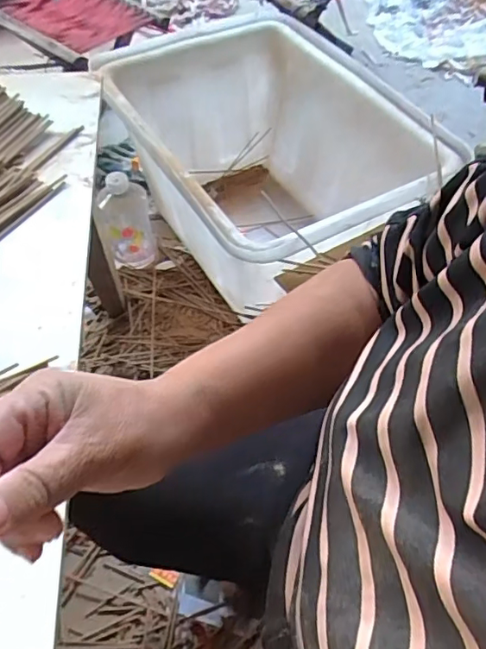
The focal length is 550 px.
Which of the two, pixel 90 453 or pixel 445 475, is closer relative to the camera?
pixel 445 475

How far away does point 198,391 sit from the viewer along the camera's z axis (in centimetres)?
28.6

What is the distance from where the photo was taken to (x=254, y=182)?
47.67 inches

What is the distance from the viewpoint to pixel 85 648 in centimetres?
72.6

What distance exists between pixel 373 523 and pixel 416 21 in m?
1.824

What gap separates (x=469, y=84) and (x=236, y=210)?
0.855 meters

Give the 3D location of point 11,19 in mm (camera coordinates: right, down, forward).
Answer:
(-485, -640, 1150)

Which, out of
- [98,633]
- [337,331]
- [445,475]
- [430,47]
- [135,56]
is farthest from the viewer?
[430,47]

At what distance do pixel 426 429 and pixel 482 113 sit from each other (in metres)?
1.472

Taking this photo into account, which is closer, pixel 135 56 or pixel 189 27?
pixel 135 56

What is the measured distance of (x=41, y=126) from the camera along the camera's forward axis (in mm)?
663

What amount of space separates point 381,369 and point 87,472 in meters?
0.142

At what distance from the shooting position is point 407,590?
202 millimetres

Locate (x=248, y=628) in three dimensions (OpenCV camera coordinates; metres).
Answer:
(0.007, 0.401, 0.734)

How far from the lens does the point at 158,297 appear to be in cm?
103.4

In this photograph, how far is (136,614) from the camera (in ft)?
2.449

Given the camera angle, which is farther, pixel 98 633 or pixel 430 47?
pixel 430 47

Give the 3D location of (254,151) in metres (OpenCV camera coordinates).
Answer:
(0.025, -0.384, 1.219)

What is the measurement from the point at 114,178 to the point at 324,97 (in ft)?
1.388

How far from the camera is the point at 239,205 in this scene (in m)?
1.158

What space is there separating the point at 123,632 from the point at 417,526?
663mm

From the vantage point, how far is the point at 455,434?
20.6cm

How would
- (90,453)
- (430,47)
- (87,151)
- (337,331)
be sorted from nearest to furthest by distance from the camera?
(90,453) → (337,331) → (87,151) → (430,47)
